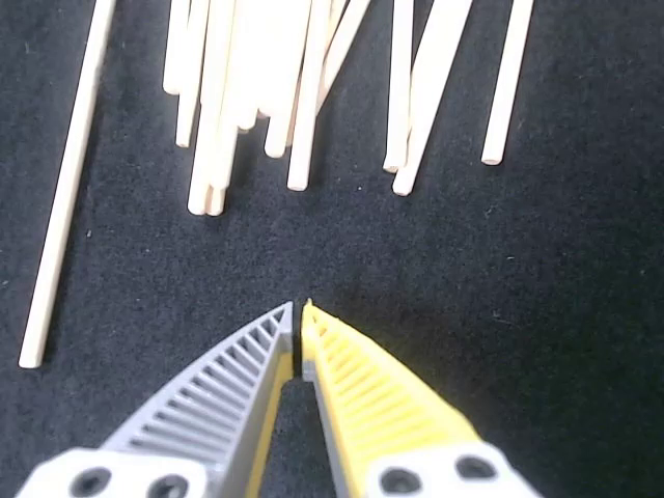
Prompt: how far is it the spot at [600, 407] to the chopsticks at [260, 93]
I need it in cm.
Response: 13.6 centimeters

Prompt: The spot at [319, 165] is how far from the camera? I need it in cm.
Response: 15.2 centimeters

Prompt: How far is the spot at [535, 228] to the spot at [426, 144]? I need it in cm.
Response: 4.2 centimeters

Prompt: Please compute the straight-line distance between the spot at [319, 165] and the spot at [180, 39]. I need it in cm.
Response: 6.3 centimeters

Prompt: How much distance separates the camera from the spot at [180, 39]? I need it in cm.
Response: 15.8 centimeters

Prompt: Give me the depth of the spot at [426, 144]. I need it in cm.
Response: 15.0 centimeters

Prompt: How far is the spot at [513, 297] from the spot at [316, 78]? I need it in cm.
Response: 9.1 centimeters

